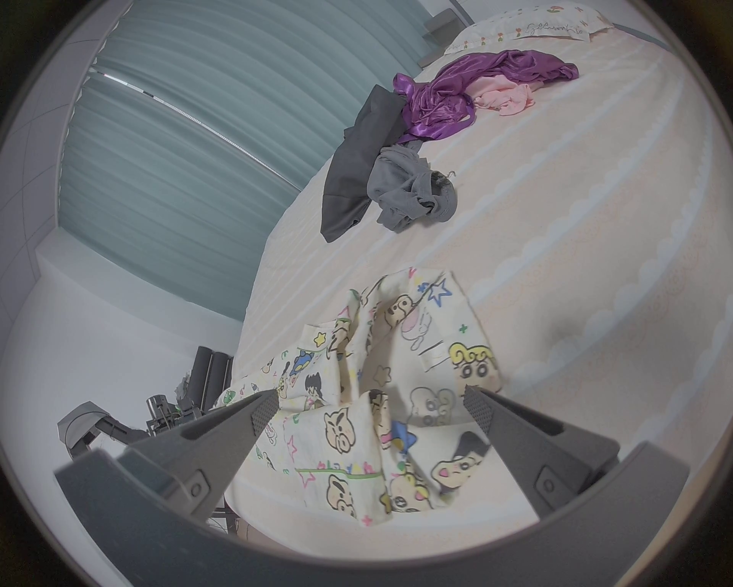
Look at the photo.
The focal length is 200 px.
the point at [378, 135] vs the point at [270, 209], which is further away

the point at [270, 209]

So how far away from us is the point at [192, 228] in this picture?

129.1cm

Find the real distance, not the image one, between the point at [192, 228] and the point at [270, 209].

74.4cm

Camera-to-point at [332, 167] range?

32.9cm

